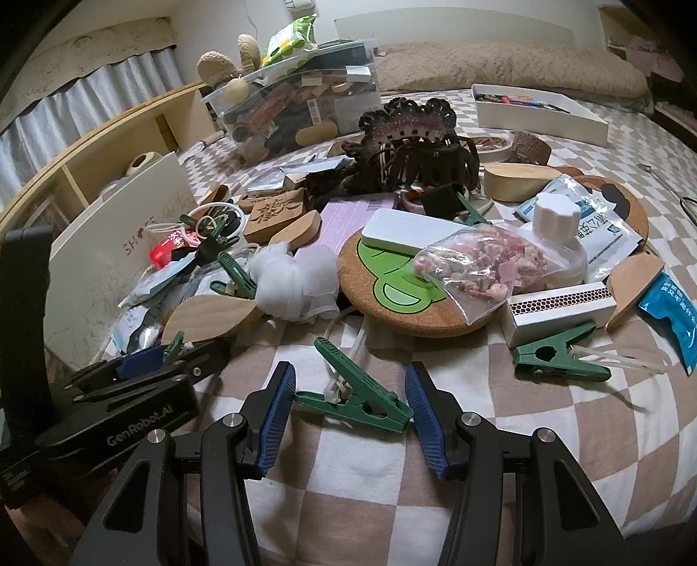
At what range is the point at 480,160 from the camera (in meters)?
0.236

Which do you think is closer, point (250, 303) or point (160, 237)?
point (250, 303)

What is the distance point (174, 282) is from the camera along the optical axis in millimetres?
208

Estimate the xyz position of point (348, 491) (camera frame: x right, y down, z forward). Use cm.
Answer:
(-0.1, 8.0, 9.1)

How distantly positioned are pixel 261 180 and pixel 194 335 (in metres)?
0.268

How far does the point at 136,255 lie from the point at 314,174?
236 millimetres

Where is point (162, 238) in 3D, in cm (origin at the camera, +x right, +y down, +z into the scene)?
(-25.2, -8.2, 28.9)

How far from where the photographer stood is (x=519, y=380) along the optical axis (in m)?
0.103

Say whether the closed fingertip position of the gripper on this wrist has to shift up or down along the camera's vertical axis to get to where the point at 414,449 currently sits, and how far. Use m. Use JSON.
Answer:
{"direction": "down", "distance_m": 0.026}

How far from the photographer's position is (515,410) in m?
0.094

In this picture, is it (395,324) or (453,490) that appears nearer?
(453,490)

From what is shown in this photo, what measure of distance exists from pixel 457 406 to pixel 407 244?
0.092 meters

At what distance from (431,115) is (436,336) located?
0.580 feet

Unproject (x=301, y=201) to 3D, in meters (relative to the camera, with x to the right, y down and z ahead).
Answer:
(-0.050, -0.099, 0.255)

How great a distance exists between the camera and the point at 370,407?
4.16 inches

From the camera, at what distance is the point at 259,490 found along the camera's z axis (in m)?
0.097

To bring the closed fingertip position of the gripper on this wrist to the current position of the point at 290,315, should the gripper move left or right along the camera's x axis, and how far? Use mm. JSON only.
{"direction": "left", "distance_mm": 34}

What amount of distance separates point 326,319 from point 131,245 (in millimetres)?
272

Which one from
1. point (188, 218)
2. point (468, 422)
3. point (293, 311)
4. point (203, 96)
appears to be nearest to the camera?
point (468, 422)

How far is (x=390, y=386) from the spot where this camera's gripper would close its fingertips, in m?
0.019

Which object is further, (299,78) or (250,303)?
(299,78)

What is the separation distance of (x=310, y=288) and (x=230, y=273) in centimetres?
6.2

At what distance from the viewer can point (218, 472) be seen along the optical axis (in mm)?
53

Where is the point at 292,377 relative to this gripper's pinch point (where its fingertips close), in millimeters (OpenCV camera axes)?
(-28, -1, -12)

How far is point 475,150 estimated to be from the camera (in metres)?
0.210

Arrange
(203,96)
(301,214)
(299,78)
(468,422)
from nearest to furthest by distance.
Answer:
(468,422), (301,214), (299,78), (203,96)

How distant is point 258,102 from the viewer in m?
0.408
